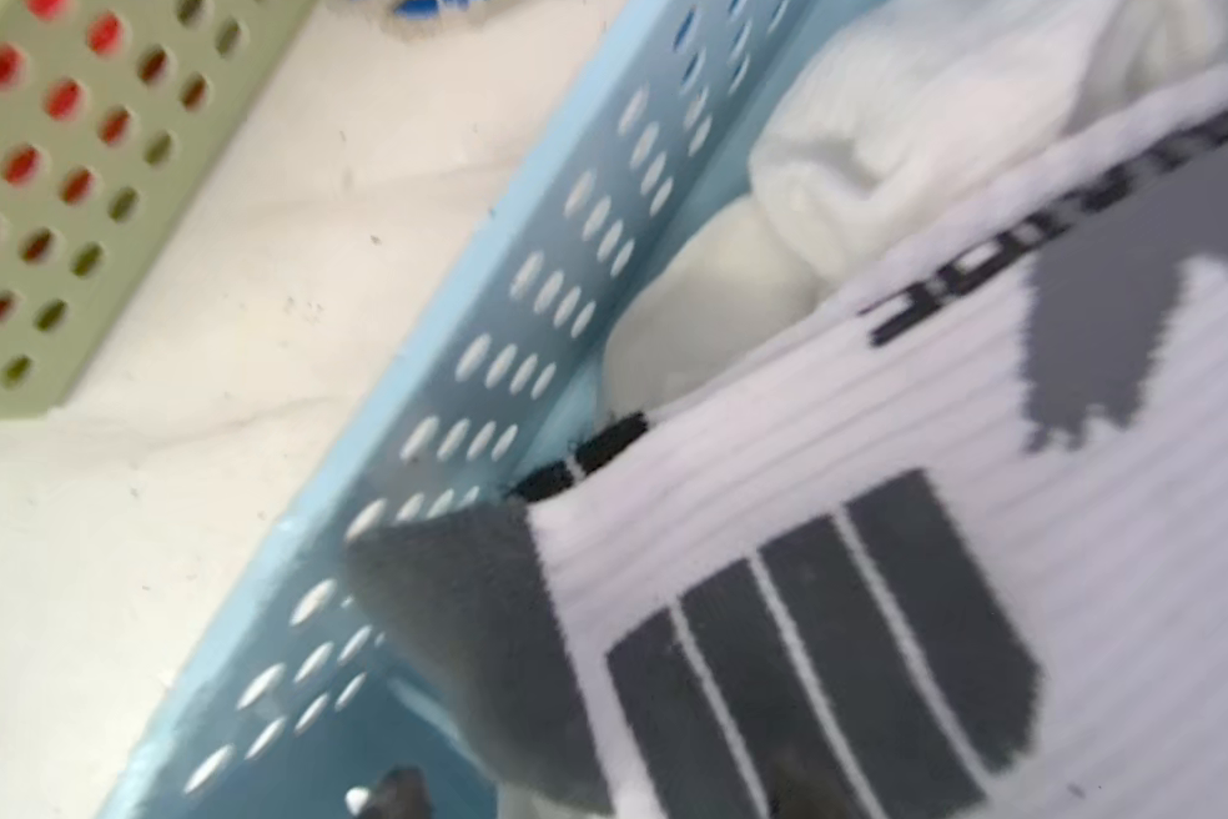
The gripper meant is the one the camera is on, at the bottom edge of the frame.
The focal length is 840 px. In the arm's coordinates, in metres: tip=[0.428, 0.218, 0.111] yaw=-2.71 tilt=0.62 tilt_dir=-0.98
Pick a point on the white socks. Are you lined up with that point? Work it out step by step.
White socks: at (1224, 447)
Where the gripper would land, going straight down: (644, 638)
Gap right in the image ≈ 0.084 m
Gap up in the image ≈ 0.038 m
Image right, in the arm's axes = (cos(yaw), sin(yaw)) = (cos(-2.71), sin(-2.71)) = (-0.908, -0.418)
Image up, in the arm's axes = (-sin(yaw), cos(yaw)) = (0.418, -0.908)
Move = gap right × image right + gap up × image up = 0.084 × (-0.908, -0.418) + 0.038 × (0.418, -0.908) = (-0.060, -0.070) m
Target = tip + move = (0.428, 0.218) + (-0.060, -0.070) = (0.368, 0.148) m
Length of the move = √((-0.060)² + (-0.070)²) = 0.092 m
Lined up (within 0.02 m)? 0.092 ≥ 0.02, so no
